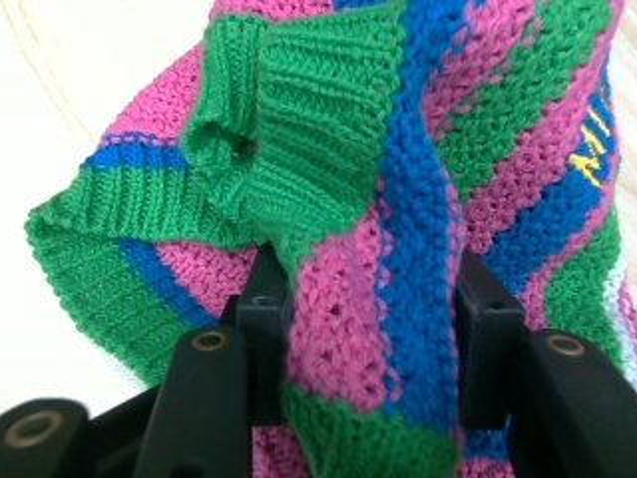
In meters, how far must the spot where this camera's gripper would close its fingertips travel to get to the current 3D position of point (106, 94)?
0.08

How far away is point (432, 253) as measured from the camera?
0.07 meters

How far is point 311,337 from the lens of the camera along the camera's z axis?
0.07m

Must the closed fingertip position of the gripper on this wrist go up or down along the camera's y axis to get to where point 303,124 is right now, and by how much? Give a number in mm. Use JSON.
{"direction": "up", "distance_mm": 26}

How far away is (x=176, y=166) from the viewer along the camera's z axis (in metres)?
0.09

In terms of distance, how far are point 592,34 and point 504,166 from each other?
2.7 centimetres

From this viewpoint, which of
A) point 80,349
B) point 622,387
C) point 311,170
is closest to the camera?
point 622,387

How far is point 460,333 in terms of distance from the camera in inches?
2.90

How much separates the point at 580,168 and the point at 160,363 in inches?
3.65

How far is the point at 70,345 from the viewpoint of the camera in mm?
106

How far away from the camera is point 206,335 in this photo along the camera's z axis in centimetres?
7.1

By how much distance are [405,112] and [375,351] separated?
1.55 inches

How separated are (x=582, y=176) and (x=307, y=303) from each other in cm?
6.1

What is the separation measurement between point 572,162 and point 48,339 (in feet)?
0.41

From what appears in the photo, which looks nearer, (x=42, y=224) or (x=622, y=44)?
(x=42, y=224)

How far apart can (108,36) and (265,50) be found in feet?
0.21

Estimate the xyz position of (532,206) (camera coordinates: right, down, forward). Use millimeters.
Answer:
(44, -7, 88)

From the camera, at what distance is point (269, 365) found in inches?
2.92

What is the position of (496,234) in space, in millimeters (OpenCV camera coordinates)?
(38, -1, 91)

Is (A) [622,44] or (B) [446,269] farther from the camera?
(A) [622,44]

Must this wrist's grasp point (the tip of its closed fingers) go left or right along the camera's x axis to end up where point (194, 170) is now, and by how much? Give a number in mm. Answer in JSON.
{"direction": "left", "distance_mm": 34}

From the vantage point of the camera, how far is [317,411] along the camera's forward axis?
0.236ft

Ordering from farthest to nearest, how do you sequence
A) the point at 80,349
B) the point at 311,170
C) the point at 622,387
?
the point at 80,349 → the point at 311,170 → the point at 622,387

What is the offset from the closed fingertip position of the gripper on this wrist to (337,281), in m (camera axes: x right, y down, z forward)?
(-0.005, 0.001, -0.038)

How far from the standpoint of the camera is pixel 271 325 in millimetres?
73

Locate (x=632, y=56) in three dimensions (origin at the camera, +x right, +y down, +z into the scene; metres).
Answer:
(0.095, -0.055, 0.130)

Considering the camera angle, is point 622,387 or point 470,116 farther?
point 470,116
